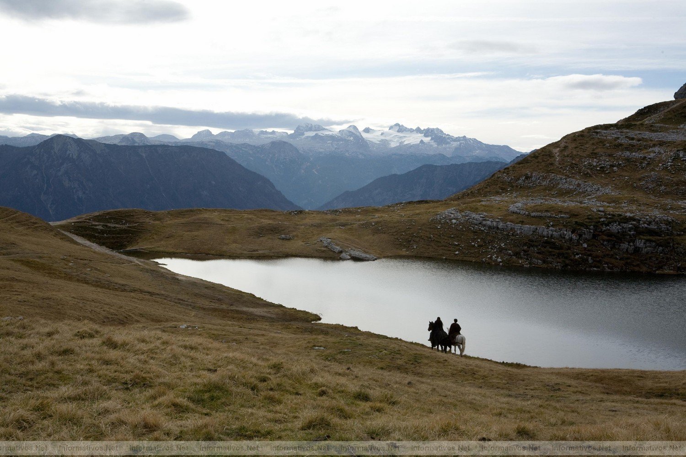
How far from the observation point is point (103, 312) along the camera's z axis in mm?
33031

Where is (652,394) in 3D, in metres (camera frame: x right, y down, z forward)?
(20.82, 11.19, 27.89)

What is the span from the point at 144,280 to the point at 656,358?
2344 inches

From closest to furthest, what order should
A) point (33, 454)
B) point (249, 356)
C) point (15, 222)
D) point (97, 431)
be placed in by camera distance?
point (33, 454) < point (97, 431) < point (249, 356) < point (15, 222)

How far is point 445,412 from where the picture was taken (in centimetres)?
1772

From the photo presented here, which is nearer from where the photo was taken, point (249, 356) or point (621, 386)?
point (249, 356)

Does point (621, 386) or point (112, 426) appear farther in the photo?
point (621, 386)

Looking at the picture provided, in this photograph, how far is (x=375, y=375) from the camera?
24453 mm

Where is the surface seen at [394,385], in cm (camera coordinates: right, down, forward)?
(275, 836, 2200)

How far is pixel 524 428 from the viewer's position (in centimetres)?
1439

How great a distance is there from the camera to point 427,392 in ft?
71.5

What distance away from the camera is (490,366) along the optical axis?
34344 millimetres

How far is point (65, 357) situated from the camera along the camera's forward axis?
692 inches

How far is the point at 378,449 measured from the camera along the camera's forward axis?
11.8 meters

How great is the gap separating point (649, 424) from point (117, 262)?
2538 inches

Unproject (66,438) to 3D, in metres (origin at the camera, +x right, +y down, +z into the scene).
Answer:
(-7.35, 5.60, 11.02)

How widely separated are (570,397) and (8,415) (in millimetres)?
27060

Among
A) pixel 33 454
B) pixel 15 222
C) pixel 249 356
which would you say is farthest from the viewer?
pixel 15 222

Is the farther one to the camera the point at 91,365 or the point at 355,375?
the point at 355,375

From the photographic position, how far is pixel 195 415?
13555 mm

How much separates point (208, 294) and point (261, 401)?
42.4 m

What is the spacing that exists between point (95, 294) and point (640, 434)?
40979 mm

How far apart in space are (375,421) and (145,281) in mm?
46961
